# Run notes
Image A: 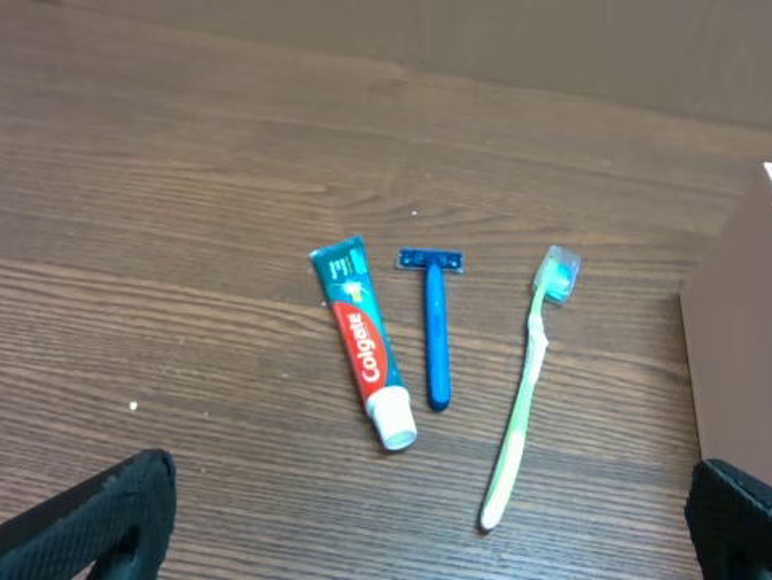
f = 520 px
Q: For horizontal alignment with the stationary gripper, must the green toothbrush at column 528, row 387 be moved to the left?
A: Yes.
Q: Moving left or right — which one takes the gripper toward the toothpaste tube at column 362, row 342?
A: Left.
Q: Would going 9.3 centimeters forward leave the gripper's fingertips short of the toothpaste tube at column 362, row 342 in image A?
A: Yes.
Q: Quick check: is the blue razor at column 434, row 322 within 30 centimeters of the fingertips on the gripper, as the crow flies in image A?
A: Yes.
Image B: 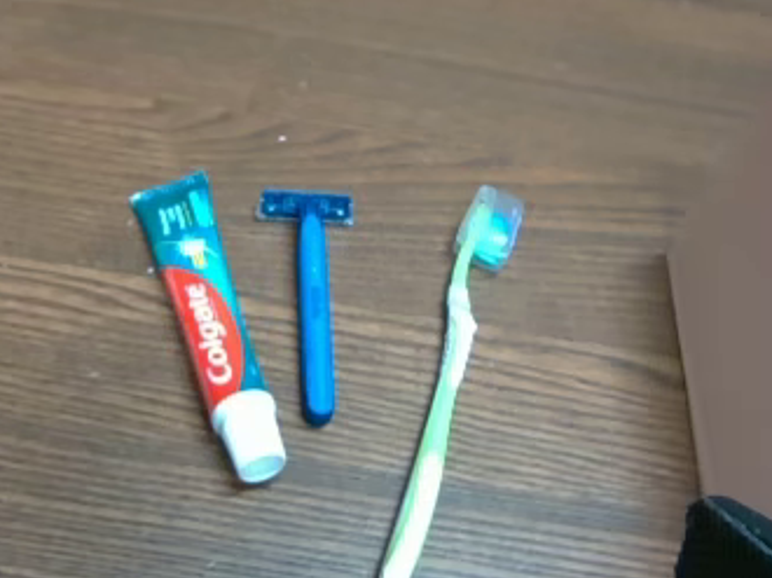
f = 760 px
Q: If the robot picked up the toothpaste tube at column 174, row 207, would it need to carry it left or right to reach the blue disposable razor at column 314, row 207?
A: Right.
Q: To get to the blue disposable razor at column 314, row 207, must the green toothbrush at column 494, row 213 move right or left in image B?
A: Left.
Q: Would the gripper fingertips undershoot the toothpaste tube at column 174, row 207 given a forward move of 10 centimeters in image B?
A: Yes.
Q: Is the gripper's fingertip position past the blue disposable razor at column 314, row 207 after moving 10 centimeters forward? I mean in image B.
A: No.
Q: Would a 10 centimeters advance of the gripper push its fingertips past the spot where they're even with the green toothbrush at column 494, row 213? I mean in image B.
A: No.
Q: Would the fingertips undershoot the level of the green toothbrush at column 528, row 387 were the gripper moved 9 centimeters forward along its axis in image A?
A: Yes.
